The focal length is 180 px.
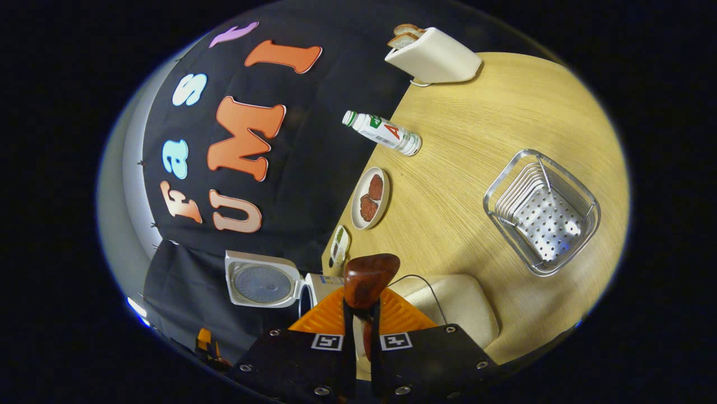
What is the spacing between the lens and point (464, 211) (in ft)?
0.832

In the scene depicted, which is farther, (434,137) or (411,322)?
(434,137)

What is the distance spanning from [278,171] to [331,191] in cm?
27.0

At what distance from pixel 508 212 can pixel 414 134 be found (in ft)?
0.975

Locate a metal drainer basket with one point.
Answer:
(542, 212)

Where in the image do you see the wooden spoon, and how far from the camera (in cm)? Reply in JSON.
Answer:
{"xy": [369, 279], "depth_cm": 9.0}

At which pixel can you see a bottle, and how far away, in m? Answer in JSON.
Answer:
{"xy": [383, 133], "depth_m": 0.355}

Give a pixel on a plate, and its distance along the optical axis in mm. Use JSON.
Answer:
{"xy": [370, 197], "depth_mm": 559}

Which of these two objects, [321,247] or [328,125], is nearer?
[328,125]

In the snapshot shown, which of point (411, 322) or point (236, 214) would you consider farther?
point (236, 214)

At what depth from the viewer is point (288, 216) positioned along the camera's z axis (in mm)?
865

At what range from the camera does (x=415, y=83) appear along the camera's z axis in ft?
1.489

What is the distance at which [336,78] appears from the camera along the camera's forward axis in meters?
0.499

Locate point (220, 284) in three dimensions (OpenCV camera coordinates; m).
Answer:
(-0.998, 0.637, 0.863)

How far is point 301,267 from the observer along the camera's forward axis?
1128mm

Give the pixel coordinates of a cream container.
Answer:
[456, 306]

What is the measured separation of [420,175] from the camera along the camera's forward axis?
1.252 feet

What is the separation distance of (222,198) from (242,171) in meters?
0.213

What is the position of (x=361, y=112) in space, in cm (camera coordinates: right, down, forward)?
(0.4, -40.7, 60.8)

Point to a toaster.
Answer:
(434,55)

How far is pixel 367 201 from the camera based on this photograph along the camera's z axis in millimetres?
572

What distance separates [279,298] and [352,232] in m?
0.399

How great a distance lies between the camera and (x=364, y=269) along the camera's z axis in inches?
3.58
